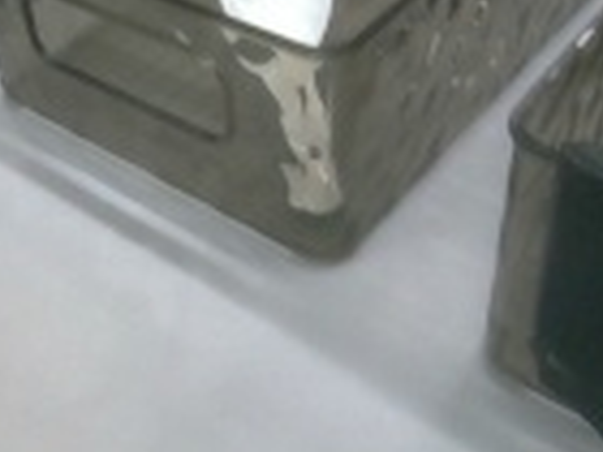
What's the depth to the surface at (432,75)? 27.3cm
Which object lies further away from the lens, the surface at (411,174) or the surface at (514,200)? the surface at (411,174)
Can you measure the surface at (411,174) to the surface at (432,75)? 3.4cm
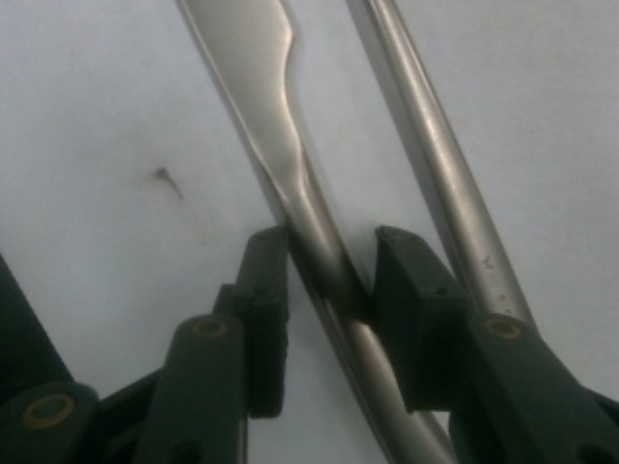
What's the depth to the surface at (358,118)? 10.6cm
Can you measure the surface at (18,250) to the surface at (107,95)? 4.5cm
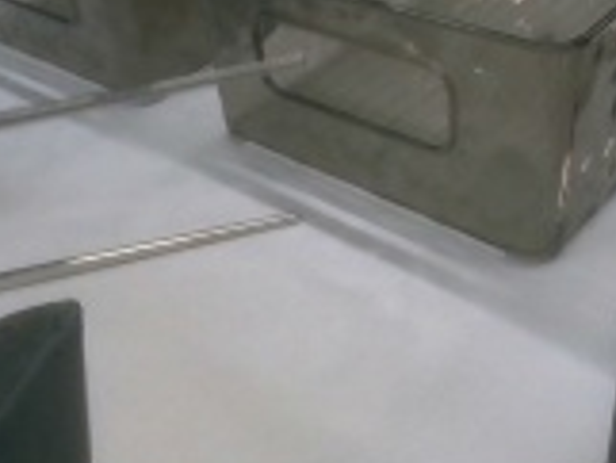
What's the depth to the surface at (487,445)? 21.9cm
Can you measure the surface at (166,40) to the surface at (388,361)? 19.5cm
